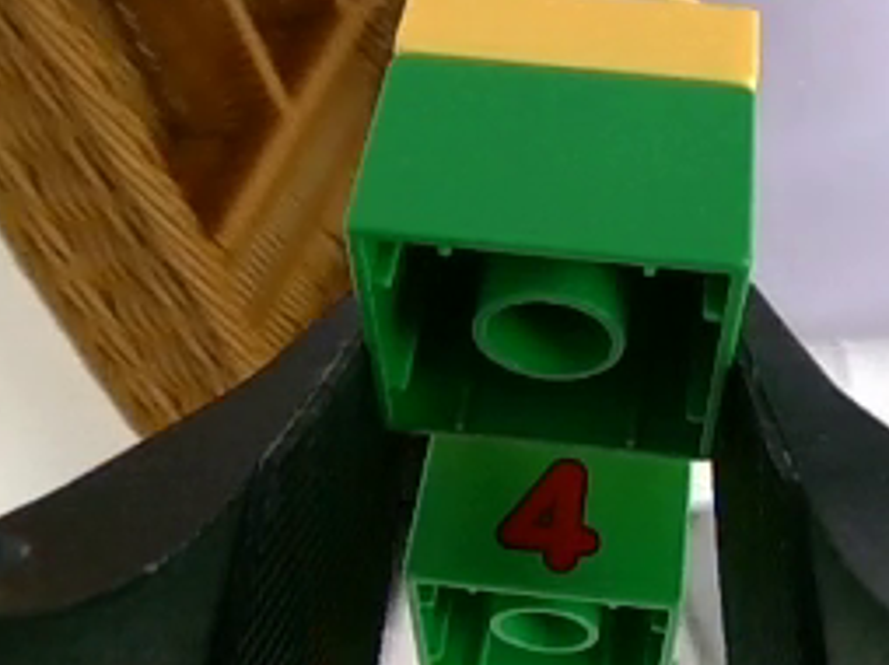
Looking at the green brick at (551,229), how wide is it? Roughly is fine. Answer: 3 cm.
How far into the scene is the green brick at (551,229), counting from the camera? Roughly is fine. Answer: 10 cm.
